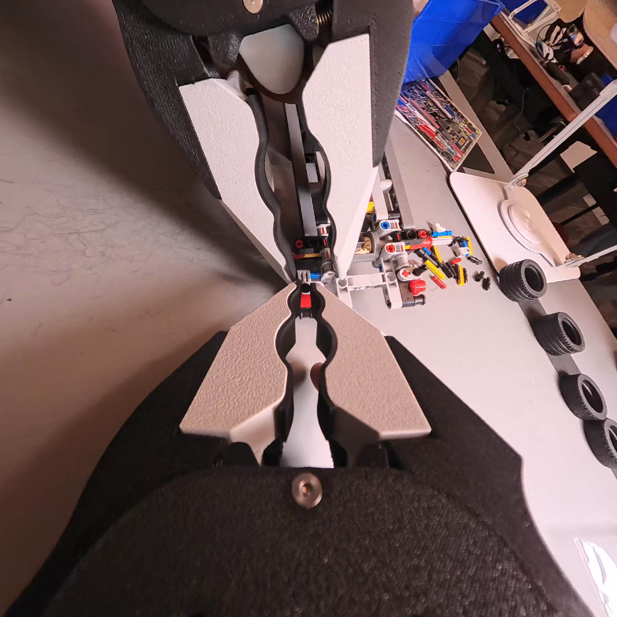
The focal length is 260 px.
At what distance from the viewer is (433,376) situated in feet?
0.258

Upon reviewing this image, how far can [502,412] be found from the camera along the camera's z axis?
0.213 meters

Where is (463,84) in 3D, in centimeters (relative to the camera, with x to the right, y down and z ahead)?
(149.6, -215.8, 249.2)

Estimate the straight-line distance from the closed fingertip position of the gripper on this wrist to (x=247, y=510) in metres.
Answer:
0.118

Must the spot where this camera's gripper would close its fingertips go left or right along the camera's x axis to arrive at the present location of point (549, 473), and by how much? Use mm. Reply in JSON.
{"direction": "right", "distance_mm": 193}

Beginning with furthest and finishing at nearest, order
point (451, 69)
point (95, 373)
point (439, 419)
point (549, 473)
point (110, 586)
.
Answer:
point (451, 69), point (549, 473), point (95, 373), point (439, 419), point (110, 586)

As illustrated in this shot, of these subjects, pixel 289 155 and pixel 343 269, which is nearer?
pixel 343 269

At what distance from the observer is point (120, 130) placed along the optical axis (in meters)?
0.167

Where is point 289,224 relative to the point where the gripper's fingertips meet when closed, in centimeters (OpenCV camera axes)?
(-1.5, -5.0, 4.4)

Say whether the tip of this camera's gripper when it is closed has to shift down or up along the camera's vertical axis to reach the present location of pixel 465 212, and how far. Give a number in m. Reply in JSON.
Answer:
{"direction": "up", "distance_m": 0.101}

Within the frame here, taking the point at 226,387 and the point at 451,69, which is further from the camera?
the point at 451,69

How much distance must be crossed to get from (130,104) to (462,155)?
409 millimetres

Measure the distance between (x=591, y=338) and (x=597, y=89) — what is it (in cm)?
155.4

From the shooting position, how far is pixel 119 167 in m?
0.158

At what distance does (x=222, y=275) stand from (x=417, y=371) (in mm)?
124

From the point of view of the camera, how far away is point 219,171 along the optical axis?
11.2 centimetres

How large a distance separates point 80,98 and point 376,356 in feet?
0.781

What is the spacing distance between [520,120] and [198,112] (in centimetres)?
198.4

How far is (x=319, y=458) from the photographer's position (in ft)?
0.466

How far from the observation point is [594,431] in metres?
0.241

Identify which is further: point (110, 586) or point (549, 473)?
point (549, 473)

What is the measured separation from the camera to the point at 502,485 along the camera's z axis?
0.054 m

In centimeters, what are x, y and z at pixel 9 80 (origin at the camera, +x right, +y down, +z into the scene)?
(-17.3, -13.2, 15.0)

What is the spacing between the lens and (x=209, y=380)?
77 millimetres

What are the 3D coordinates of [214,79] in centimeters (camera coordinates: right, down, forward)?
(-3.4, -8.3, 9.4)

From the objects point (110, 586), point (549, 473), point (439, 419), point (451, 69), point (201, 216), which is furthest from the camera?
point (451, 69)

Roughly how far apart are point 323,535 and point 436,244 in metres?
0.272
